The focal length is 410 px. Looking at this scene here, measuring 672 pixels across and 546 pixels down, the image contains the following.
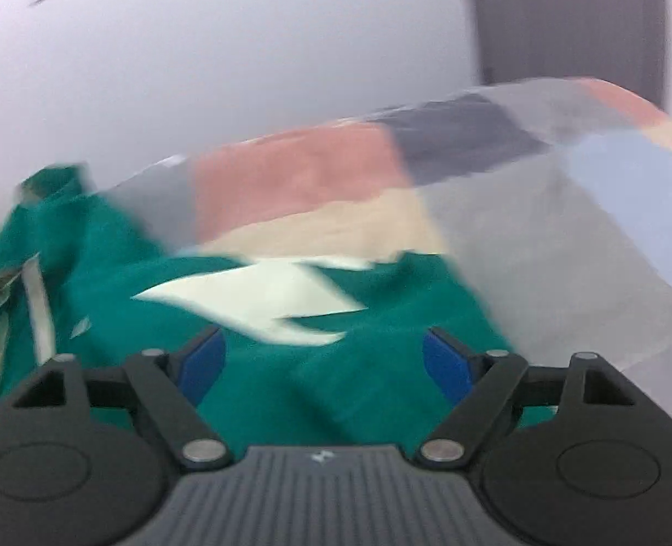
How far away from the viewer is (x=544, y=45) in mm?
1055

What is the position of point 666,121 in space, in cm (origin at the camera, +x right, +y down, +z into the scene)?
(42.9, -18.4, 36.8)

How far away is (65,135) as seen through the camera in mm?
1270

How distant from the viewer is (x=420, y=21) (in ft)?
4.459

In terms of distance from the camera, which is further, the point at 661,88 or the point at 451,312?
the point at 661,88

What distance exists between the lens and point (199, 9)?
1.149 metres

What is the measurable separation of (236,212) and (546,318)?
0.298m

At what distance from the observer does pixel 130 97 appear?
49.99 inches

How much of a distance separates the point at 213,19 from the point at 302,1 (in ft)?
1.069

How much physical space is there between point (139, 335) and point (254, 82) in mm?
1347

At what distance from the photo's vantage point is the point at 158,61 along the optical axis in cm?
122.2

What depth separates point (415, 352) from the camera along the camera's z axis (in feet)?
0.701

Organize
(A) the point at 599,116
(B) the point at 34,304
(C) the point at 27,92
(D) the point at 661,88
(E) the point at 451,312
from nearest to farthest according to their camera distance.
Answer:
1. (E) the point at 451,312
2. (B) the point at 34,304
3. (A) the point at 599,116
4. (D) the point at 661,88
5. (C) the point at 27,92

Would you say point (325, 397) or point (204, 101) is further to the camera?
point (204, 101)

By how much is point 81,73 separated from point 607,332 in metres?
1.640

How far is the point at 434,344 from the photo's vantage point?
12.8 cm

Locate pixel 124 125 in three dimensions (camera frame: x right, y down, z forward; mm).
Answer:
(-806, -551, 1323)

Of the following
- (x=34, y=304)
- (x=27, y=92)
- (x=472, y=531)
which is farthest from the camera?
(x=27, y=92)

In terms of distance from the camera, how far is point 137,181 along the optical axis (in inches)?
17.74

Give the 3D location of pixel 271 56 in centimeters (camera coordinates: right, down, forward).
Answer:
(-23.5, -78.7, 132.6)

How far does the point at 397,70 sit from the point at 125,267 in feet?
4.802

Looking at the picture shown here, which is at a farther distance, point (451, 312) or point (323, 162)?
point (323, 162)

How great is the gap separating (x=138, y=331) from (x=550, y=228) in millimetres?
329
